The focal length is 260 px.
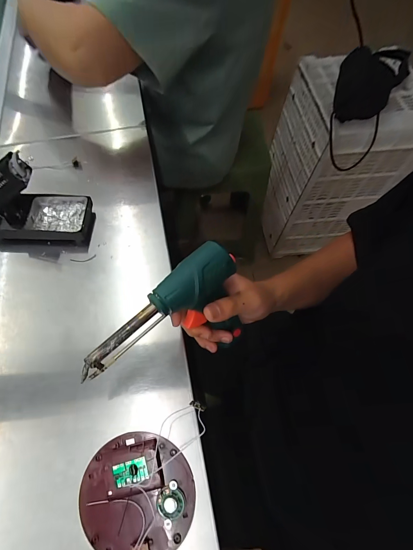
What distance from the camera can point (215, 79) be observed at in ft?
2.080

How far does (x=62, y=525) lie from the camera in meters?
0.217

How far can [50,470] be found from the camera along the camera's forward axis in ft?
0.798

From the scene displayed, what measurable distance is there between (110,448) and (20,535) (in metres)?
0.128

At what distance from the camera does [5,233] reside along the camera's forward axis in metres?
0.392

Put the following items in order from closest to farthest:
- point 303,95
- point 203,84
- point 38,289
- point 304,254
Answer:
point 38,289 → point 203,84 → point 303,95 → point 304,254

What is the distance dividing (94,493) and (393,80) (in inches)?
46.05

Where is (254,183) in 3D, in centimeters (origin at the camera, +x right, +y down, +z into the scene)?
(14.8, -28.7, 101.4)

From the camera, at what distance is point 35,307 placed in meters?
0.346

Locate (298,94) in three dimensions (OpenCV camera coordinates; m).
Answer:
(0.279, -0.558, 1.041)

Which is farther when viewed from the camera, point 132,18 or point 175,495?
point 132,18

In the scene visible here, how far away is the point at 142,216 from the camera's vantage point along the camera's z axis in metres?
0.448

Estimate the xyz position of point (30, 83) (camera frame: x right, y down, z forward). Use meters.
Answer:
(-0.434, -0.447, 0.676)

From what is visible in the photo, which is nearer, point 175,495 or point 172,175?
point 175,495

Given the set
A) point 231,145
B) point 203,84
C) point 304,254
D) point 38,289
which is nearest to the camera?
point 38,289

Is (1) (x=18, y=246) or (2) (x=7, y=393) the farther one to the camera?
(1) (x=18, y=246)

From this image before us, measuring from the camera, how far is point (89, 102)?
62.1 centimetres

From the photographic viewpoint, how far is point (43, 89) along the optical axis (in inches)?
27.34

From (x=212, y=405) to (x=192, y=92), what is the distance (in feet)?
2.144

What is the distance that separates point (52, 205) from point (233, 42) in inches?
17.49

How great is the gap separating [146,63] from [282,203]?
752 millimetres

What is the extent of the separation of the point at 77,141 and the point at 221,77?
1.069 feet

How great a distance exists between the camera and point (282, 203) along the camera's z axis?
115.4 cm
